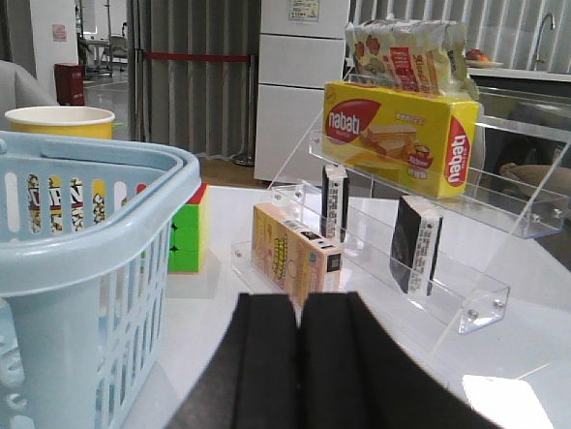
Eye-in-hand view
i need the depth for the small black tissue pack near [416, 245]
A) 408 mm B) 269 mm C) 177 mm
A
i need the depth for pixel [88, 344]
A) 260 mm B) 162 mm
A
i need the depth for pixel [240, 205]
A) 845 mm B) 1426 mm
A
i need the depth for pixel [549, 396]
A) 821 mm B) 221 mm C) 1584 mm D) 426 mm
D
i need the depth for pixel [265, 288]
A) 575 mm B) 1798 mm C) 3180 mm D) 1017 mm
A
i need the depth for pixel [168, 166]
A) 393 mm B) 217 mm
A
